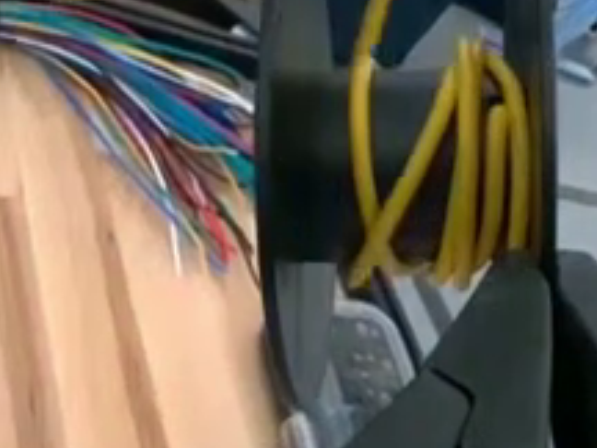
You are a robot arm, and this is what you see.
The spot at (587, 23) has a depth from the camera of 3.38 meters.
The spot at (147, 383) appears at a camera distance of 0.43 meters.
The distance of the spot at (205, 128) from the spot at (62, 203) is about 0.11 meters.
